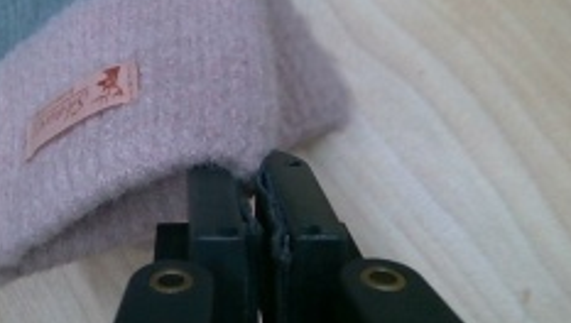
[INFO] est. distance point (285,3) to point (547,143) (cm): 9.5
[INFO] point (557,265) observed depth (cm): 18.0
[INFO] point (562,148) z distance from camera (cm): 18.6
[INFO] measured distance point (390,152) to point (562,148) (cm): 5.6
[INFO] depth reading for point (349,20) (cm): 17.9
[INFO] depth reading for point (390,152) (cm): 17.4
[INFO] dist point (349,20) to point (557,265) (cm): 10.0
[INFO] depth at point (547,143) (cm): 18.5
